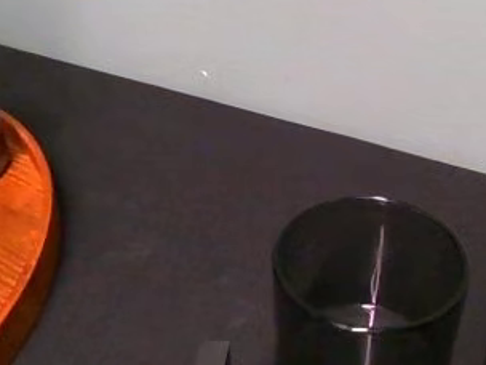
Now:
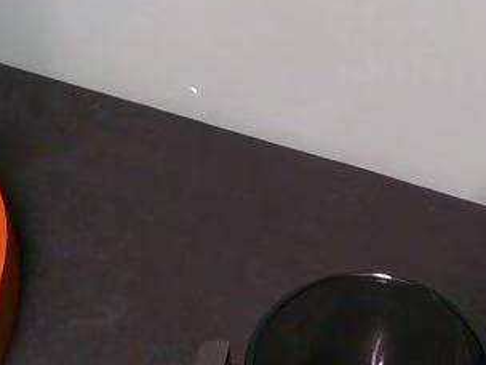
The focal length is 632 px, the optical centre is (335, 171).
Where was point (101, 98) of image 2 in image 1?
[118, 81]
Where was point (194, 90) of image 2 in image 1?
[204, 73]
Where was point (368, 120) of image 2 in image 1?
[359, 95]
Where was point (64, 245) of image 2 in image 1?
[97, 198]
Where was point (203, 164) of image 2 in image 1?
[214, 134]
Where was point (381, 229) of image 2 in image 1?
[371, 186]
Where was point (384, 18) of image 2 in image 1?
[373, 4]
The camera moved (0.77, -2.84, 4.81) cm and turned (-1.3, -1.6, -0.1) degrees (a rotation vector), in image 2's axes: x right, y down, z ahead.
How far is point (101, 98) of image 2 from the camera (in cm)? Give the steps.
In image 1: (118, 81)
Lens distortion: small
Corrected for the turn = (118, 81) rotated by (1.3, 1.6, 0.1) degrees = (137, 67)
Shift in x = 137 - 101 = 36 px
Pixels from centre = 137 - 335 = -198 px
Depth = (focal length × move right - pixels from centre × move ahead) / shift = (632 × 0.77 - (-198) × 4.81) / 36 = (486.64 - (-952.38)) / 36 = 1439.02 / 36 = 40.0 cm
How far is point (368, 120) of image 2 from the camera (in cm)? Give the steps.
In image 1: (359, 95)
Lens distortion: small
Corrected for the turn = (359, 95) rotated by (1.3, 1.6, 0.1) degrees = (377, 80)
Shift in y = 80 - 120 = -40 px
Pixels from centre = 80 - 171 = -91 px
Depth = (focal length × move down - pixels from centre × move ahead) / shift = (632 × (-2.84) - (-91) × 4.81) / (-40) = (-1794.88 - (-437.71)) / (-40) = -1357.17 / (-40) = 33.9 cm
